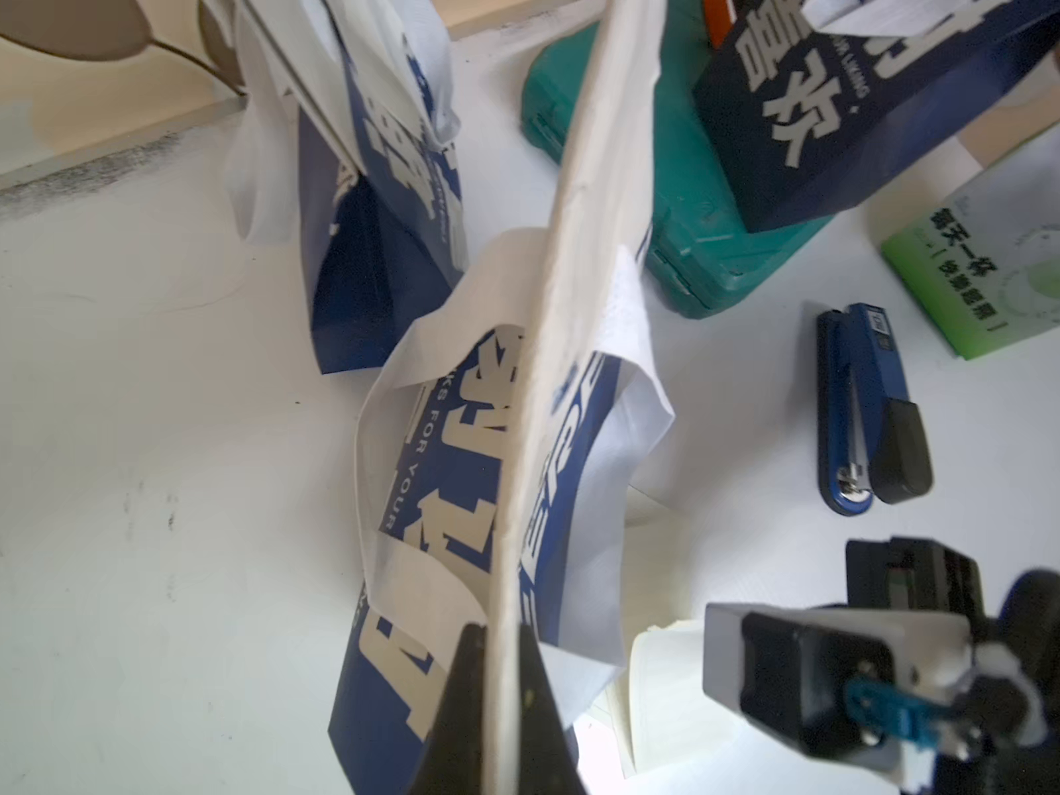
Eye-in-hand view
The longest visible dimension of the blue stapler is 152 millimetres.
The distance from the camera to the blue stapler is 308 millimetres.
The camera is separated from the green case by 320 millimetres.
